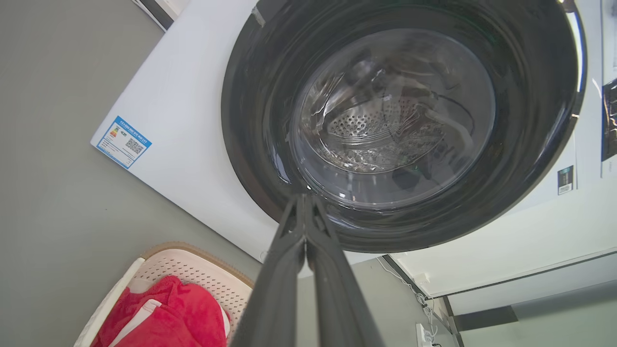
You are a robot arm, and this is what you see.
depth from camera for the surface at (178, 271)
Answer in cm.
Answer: 39.6cm
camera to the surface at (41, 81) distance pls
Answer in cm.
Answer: 43.8cm
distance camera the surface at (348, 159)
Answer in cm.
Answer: 43.7cm
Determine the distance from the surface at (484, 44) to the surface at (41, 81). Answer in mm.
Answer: 749mm
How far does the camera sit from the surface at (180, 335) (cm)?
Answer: 35.6cm
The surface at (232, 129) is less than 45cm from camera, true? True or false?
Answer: true
